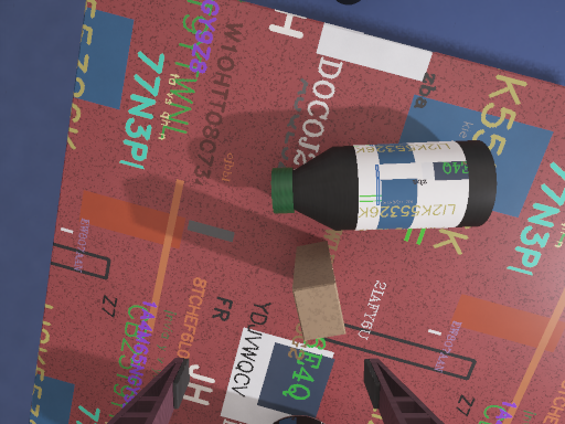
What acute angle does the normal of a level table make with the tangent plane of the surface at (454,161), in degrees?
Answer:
54°
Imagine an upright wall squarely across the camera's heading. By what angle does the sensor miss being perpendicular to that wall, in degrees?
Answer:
12°
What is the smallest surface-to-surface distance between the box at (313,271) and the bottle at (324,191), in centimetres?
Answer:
1.5 centimeters
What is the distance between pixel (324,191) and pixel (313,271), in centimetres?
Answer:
4.7 centimeters
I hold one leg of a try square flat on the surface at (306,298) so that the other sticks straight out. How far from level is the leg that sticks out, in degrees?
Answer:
90°
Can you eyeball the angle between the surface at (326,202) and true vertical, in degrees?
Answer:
58°
